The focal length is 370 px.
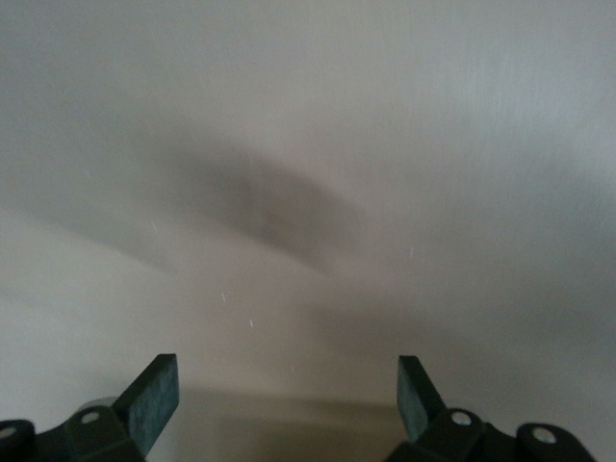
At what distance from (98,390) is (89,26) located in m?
0.243

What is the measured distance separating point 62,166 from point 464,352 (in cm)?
26.3

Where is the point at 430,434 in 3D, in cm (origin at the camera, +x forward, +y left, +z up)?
(9.8, -3.2, -5.3)

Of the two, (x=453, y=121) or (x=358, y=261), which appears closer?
(x=453, y=121)

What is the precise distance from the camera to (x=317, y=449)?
0.300 m

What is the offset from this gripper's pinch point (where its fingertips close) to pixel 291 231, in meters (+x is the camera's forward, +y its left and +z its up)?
(0.043, 0.001, 0.064)

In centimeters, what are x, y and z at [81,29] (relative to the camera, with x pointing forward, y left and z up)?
(16.4, 10.2, 9.1)

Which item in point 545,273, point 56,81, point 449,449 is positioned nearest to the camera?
point 449,449

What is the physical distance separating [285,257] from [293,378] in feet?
0.328

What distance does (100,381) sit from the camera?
270 mm

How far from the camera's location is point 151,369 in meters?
0.135

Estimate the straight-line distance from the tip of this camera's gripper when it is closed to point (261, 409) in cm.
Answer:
13.6

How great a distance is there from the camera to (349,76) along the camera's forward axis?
169 millimetres

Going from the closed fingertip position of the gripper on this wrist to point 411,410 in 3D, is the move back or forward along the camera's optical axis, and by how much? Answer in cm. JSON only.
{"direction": "back", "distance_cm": 3.7}

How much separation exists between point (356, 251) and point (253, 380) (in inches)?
4.98

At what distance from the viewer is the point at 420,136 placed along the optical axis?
0.181 meters

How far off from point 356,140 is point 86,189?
0.146 meters

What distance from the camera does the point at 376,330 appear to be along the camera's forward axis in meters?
0.239

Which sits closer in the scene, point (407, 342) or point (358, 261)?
point (358, 261)

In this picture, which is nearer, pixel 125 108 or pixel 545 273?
pixel 125 108

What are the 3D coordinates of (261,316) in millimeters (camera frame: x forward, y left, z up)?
(236, 32, -51)

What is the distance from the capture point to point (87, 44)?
0.548 feet

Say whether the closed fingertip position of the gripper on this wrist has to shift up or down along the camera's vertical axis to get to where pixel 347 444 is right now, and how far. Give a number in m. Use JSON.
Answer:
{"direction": "down", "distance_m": 0.105}

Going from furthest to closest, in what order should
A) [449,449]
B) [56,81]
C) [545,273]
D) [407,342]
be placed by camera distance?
[407,342], [545,273], [56,81], [449,449]

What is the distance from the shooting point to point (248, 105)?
177 millimetres

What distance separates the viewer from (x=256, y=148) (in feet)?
0.611

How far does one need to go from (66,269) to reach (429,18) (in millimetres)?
238
